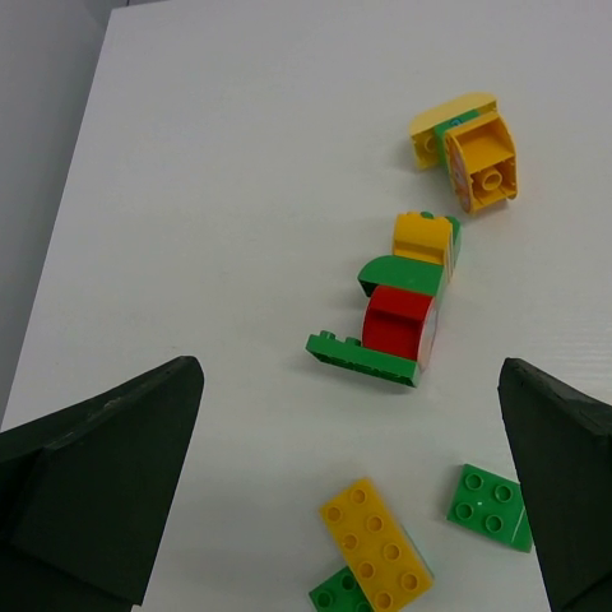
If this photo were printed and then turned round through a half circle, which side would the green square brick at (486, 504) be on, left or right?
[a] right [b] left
[b] left
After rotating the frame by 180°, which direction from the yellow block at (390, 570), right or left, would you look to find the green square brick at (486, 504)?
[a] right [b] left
[b] left
